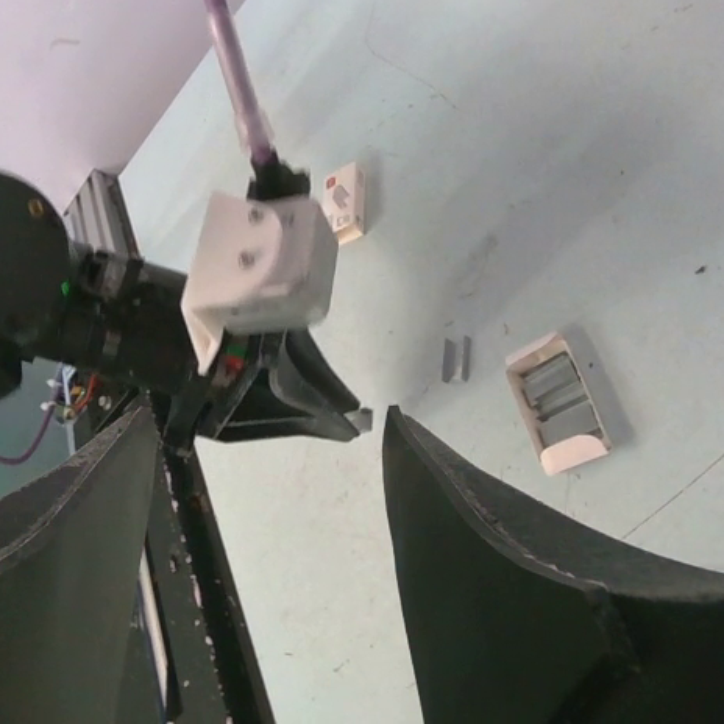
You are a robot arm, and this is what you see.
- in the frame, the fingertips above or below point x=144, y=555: Above.
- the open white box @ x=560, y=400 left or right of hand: Right.
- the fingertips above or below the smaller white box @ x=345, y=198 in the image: Below.
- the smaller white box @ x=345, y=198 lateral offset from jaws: 2.1 inches right.
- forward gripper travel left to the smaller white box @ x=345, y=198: 11.7 inches.
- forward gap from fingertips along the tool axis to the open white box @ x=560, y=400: 4.1 inches.
